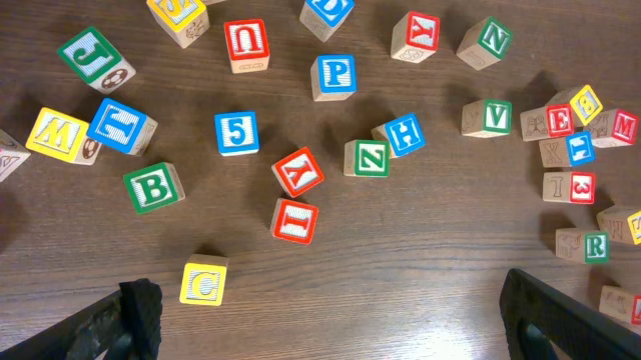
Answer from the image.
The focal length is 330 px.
### From the camera's spot, on which side of the blue-topped block at (236, 124) should I tell someone to look for the yellow block at (58, 131), left or right?
left

### For a viewer looking at a mirror reflection of this photo, which item sits on the left-hand side, the blue-topped block at (236, 124) or the yellow block at (58, 131)?
the blue-topped block

### Sharing only one half of the picture, right or left, which half would mostly show the green block at (154, 188)?
left

